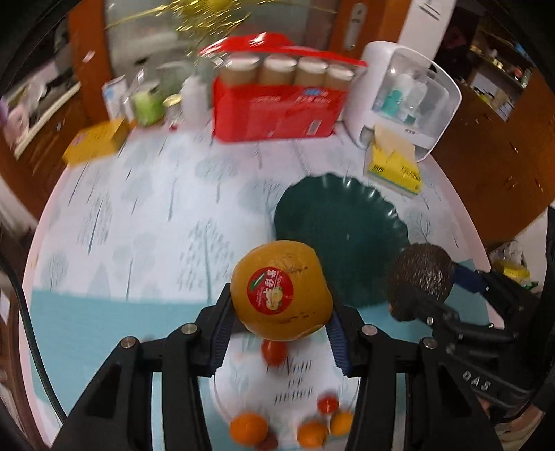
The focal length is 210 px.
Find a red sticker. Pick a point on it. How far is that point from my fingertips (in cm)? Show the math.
Where the fingertips would meet: at (275, 290), depth ≈ 13.1 cm
Red sticker: at (270, 287), depth ≈ 9.0 cm
Forward = object depth − fingertip depth = 9.0 − 13.1 = -4.1 cm
Right of the fingertips ≈ -0.2 cm
Down from the fingertips ≈ -1.2 cm
Total distance = √(forward² + right² + down²) = √((-4.1)² + (-0.2)² + (-1.2)²) = 4.3 cm
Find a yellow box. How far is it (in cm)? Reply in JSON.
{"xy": [104, 138], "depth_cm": 34.1}
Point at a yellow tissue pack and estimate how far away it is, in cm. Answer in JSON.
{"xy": [390, 155], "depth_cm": 37.9}
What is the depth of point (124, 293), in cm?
24.3
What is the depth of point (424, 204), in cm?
41.9
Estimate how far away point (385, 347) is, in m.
0.062
